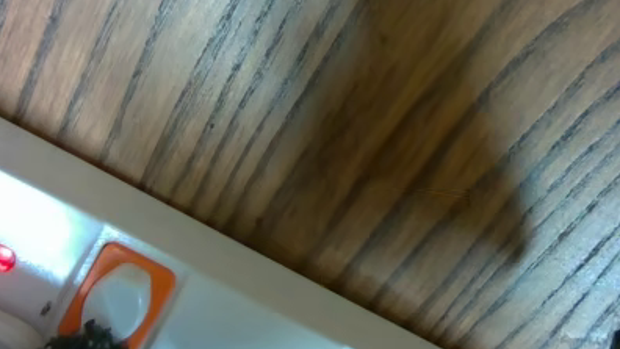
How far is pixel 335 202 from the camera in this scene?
0.116 m

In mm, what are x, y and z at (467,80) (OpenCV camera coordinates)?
(33, -20, 103)

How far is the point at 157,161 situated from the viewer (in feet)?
0.389

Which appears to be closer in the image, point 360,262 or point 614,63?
point 614,63

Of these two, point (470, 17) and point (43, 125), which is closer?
point (470, 17)

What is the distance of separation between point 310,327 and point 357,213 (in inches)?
1.07

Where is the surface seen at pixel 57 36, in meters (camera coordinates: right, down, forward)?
(-0.053, -0.029, 0.112)

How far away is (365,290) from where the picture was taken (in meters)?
0.122

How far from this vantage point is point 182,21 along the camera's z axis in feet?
0.352

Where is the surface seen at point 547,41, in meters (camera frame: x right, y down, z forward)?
(0.049, -0.027, 0.099)

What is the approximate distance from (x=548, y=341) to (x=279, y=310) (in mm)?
69

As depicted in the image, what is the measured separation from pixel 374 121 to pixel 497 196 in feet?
0.107

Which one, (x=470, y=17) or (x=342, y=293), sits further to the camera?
(x=342, y=293)

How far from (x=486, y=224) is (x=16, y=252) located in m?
0.096

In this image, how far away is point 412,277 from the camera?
120mm

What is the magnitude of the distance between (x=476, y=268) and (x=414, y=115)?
4.0cm

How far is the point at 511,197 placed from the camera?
0.362 feet

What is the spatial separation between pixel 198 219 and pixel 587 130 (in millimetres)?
90

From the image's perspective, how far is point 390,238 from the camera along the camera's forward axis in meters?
0.117

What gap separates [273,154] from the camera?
114 millimetres

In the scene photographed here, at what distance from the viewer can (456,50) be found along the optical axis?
0.102 metres
